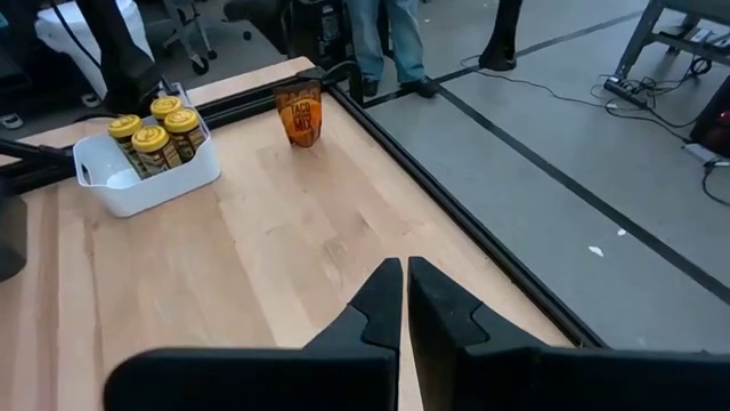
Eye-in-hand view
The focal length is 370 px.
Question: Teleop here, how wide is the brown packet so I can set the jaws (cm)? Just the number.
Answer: 7.1

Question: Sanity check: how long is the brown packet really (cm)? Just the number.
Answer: 11.4

